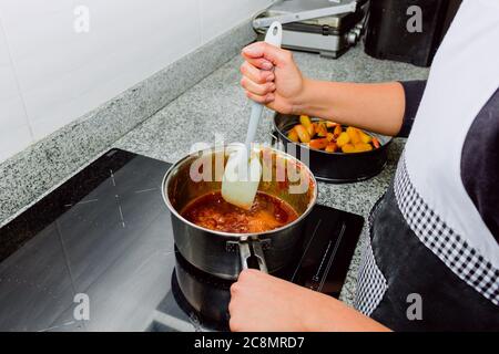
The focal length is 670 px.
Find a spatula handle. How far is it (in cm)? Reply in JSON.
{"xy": [256, 106], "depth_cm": 92.5}
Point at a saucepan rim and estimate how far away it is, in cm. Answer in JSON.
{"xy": [234, 233], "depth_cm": 76.3}
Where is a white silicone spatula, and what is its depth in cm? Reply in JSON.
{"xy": [244, 157], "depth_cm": 90.8}
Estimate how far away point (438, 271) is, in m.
0.73
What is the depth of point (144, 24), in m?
1.11
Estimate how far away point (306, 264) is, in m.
0.89
